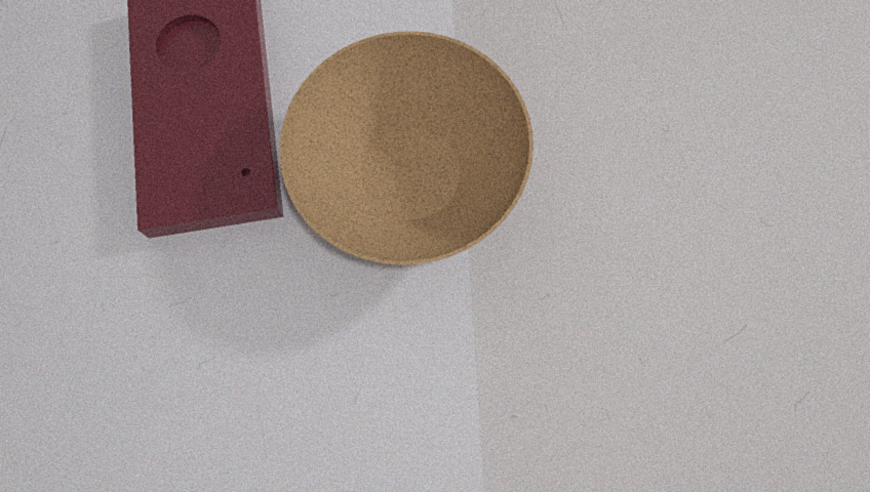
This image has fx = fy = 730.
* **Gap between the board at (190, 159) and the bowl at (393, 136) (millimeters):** 19
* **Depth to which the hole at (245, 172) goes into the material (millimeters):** 5
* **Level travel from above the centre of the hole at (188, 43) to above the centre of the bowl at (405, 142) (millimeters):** 125
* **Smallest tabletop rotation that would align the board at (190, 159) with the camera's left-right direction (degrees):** 81
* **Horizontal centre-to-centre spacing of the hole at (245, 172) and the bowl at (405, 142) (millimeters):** 75
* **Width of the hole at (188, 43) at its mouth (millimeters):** 32
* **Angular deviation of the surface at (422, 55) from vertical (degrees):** 34
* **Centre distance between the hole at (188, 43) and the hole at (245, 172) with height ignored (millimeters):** 75
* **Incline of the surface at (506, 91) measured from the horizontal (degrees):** 67
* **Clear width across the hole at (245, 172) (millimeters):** 4
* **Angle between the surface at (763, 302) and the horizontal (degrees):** 0
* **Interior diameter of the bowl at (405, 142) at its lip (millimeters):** 104
